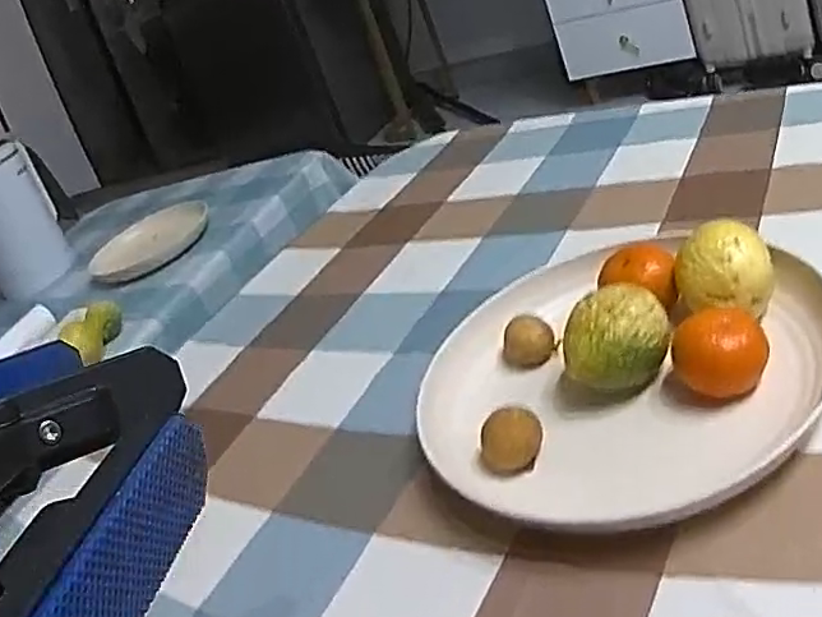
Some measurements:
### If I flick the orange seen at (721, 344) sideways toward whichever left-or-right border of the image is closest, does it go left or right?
Right

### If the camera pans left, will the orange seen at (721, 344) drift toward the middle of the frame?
No

